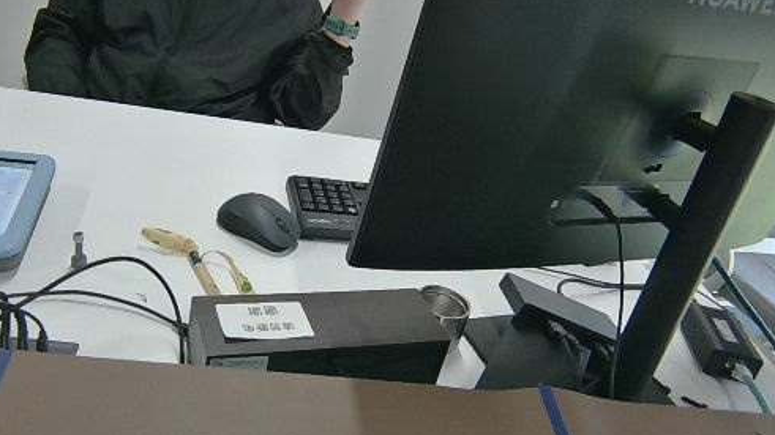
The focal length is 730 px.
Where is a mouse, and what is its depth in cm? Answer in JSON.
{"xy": [254, 218], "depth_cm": 86.7}
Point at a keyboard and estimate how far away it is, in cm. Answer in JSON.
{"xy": [325, 205], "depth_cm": 94.5}
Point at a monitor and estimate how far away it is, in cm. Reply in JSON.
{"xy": [599, 43], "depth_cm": 55.1}
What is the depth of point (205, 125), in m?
1.127
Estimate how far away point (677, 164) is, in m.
0.660
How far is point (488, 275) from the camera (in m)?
0.904
